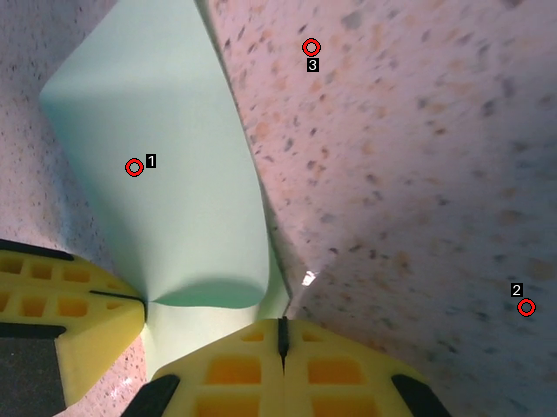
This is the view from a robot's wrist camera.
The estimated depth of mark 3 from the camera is 76 millimeters.
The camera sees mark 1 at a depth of 129 millimeters.
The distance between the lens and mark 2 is 62 millimeters.
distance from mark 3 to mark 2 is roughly 68 millimeters
